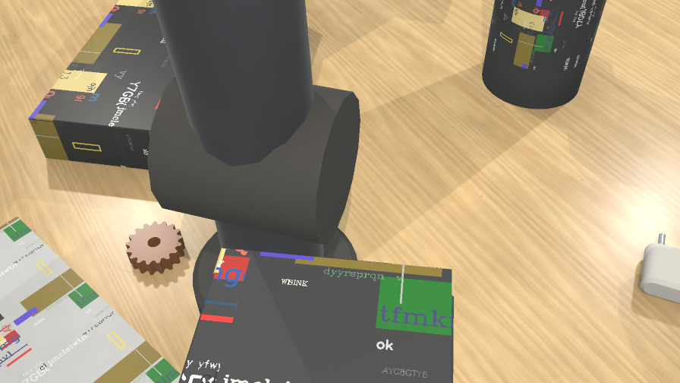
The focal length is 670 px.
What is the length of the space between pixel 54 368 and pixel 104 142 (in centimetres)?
18.8

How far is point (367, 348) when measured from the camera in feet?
0.753

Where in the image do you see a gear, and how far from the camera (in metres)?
(155,248), 0.464 metres

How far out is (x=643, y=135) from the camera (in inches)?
22.00

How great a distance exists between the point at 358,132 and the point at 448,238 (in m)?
0.145

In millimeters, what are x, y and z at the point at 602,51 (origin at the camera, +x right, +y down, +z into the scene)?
(254, -136, 645)

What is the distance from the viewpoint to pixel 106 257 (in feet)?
1.557

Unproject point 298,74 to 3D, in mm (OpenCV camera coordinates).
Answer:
(-18, -51, 290)

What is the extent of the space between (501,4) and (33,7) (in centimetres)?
49.0

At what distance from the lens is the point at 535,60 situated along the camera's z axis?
1.805ft

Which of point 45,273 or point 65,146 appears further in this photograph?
point 65,146

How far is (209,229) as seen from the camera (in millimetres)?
491

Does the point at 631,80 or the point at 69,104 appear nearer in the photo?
the point at 69,104

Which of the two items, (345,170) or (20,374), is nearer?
(345,170)

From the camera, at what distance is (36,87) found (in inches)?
24.15

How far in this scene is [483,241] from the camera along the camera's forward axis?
481 mm

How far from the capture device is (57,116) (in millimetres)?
516

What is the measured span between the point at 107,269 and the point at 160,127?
18.4cm
